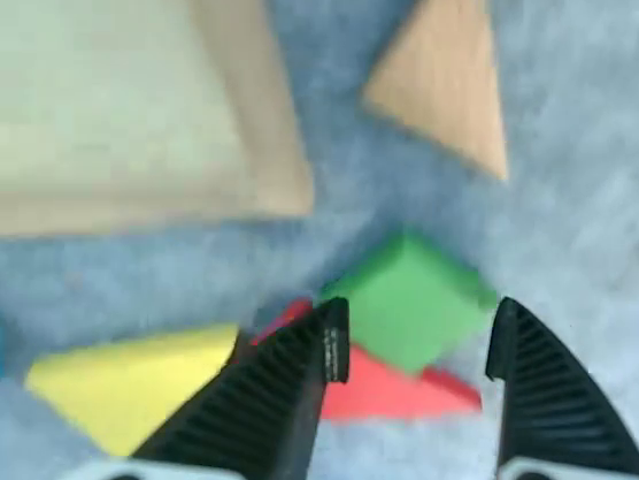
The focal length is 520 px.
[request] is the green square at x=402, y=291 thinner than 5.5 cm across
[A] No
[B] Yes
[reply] B
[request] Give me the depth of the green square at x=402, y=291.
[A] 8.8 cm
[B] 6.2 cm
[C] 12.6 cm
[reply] C
